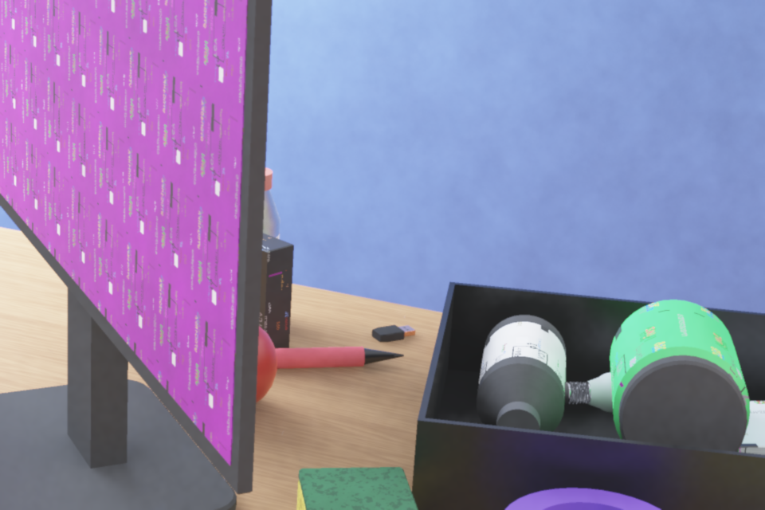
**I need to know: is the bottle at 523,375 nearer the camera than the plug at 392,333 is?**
Yep.

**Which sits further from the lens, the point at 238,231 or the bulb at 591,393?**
The bulb at 591,393.

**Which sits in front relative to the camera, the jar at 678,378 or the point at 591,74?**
The jar at 678,378.

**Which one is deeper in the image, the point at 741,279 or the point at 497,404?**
The point at 741,279.

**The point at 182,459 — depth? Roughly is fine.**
43 inches.

